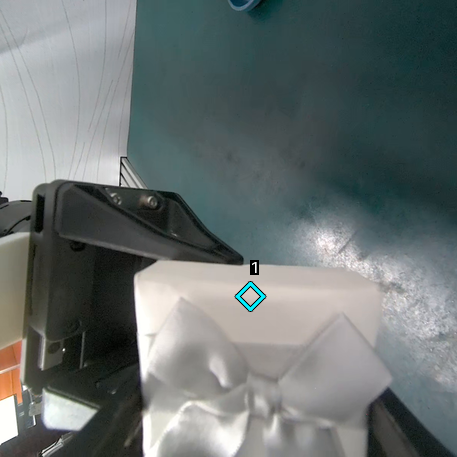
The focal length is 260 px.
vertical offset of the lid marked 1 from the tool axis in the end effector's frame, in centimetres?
3.9 up

